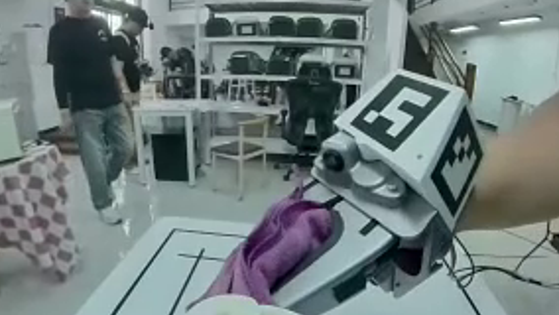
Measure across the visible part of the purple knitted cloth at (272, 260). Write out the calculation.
Real size ≈ 3.6 cm
Edges: (247, 238), (288, 274)
Size in the image = √((288 - 247)² + (274 - 238)²) = 55 px
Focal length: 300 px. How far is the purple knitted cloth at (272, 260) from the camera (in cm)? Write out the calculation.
Depth = focal length · real size / size in the image = 300 · 3.6 / 55 = 19.6 cm
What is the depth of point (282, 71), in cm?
351.8
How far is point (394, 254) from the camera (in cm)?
20.1
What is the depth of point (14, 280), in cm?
154.7
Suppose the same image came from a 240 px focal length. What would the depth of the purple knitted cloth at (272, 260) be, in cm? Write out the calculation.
Depth = focal length · real size / size in the image = 240 · 3.6 / 55 = 15.7 cm
